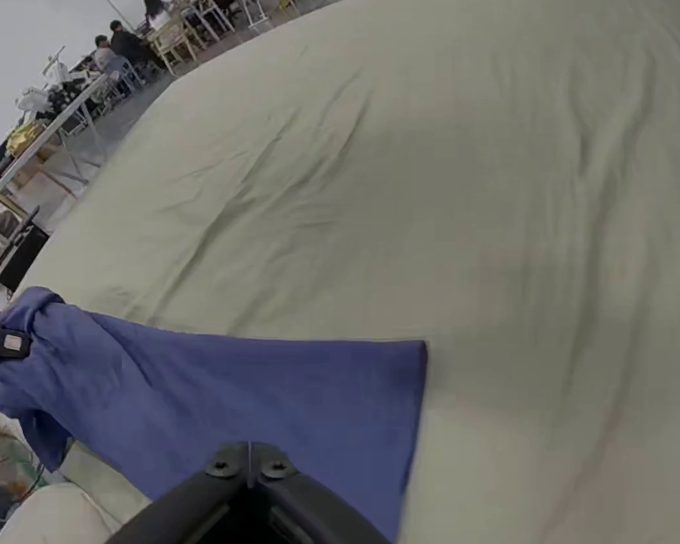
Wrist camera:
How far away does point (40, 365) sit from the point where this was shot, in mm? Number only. 326
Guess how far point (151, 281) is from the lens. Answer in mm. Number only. 486
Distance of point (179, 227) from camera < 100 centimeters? Yes
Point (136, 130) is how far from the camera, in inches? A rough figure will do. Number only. 46
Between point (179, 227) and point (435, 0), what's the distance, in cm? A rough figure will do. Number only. 78
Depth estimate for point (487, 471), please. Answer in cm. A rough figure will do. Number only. 21
